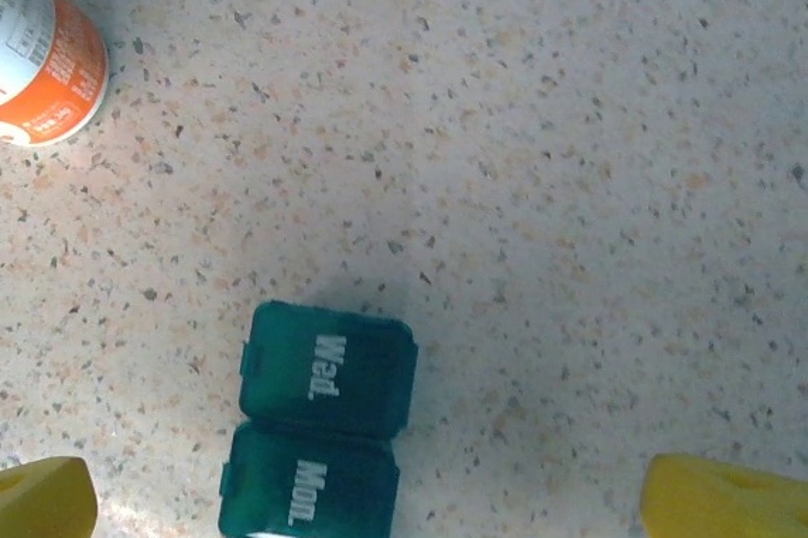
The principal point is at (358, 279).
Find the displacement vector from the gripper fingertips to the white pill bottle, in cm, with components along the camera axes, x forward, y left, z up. [3.0, 8.1, 8.5]
